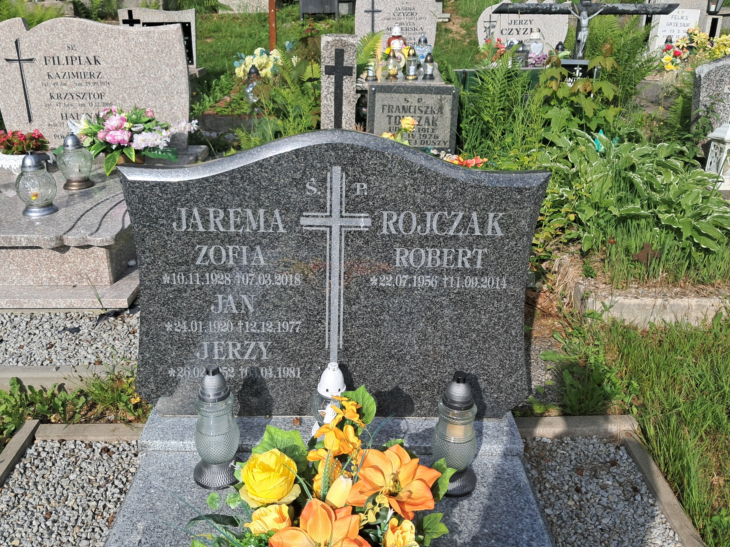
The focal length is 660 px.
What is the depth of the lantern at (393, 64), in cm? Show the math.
Opposite edges: (393, 48), (388, 81)
True size ≈ 25.1 cm
Size in pixels = √((393 − 388)² + (81 − 48)²) = 33 px
Distance = focal length × true size ÷ size in pixels = 660 × 25.1 ÷ 33 = 502.0 cm
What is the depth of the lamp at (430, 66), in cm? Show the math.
Opposite edges: (430, 51), (429, 80)
True size ≈ 23.2 cm
Size in pixels = √((430 − 429)² + (80 − 51)²) = 29 px
Distance = focal length × true size ÷ size in pixels = 660 × 23.2 ÷ 29 = 528.0 cm
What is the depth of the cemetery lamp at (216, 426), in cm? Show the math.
Opposite edges: (216, 364), (213, 489)
True size ≈ 31.7 cm
Size in pixels = √((216 − 213)² + (489 − 364)²) = 125 px
Distance = focal length × true size ÷ size in pixels = 660 × 31.7 ÷ 125 = 167.4 cm
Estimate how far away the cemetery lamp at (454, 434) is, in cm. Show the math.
Opposite edges: (455, 371), (453, 497)
True size ≈ 27.9 cm
Size in pixels = √((455 − 453)² + (497 − 371)²) = 126 px
Distance = focal length × true size ÷ size in pixels = 660 × 27.9 ÷ 126 = 146.1 cm
